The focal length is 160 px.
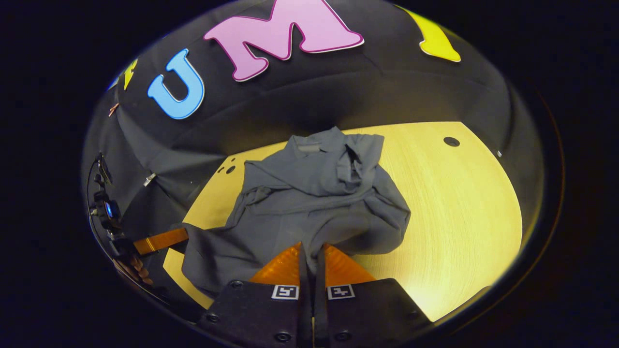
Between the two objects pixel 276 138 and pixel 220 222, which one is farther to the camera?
pixel 276 138

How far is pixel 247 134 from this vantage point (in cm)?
57.6

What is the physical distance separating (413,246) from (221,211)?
21.27 inches

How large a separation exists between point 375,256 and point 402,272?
64mm

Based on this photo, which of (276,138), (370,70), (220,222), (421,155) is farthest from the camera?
(276,138)

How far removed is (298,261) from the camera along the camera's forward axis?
0.109 meters

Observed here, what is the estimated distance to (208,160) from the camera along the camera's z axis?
73.0cm

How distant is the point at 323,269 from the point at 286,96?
47.2 centimetres

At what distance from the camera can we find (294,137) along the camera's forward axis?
576mm

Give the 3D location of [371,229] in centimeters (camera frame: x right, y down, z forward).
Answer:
(11.1, 10.5, 25.2)

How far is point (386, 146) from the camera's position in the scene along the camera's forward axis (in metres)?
0.418

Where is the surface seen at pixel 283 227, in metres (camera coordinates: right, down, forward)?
(-0.059, 0.126, 0.327)

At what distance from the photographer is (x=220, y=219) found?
425 millimetres

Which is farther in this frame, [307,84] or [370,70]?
[307,84]

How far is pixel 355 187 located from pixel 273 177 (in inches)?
9.31

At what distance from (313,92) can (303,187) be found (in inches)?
11.98

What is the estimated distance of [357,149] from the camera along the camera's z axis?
0.397 meters

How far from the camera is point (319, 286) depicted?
71 mm

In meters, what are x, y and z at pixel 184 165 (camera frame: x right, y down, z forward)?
(-0.722, -0.082, 0.677)

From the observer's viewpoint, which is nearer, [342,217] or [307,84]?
[342,217]

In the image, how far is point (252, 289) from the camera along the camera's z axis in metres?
0.060

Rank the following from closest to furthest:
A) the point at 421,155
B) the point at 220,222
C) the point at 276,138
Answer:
the point at 421,155 < the point at 220,222 < the point at 276,138

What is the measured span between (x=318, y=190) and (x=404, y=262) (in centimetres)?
24.3
